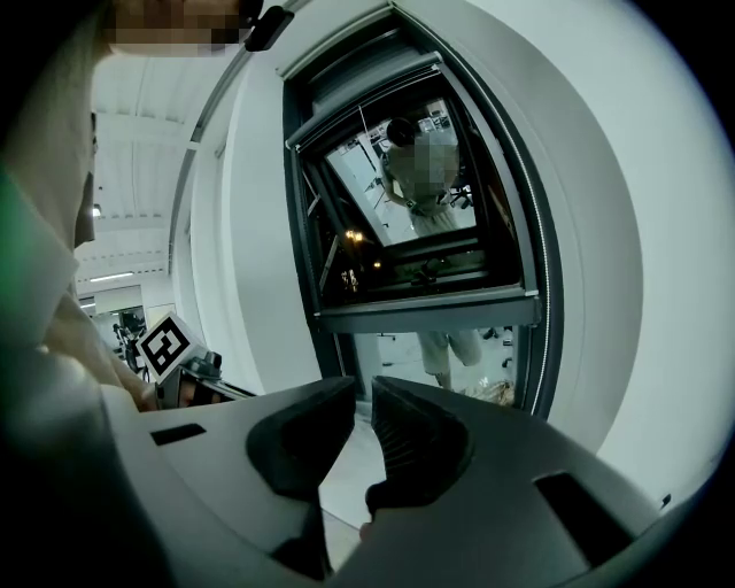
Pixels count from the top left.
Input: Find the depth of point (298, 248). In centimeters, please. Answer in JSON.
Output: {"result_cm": 66.0}
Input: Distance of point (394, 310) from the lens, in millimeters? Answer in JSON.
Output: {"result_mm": 526}
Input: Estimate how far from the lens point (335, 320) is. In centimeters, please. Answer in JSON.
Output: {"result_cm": 65.4}
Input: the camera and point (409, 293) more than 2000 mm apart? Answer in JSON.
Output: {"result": false}
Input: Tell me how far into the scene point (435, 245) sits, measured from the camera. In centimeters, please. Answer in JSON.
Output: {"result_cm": 104.7}
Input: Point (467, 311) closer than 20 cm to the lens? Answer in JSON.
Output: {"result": false}
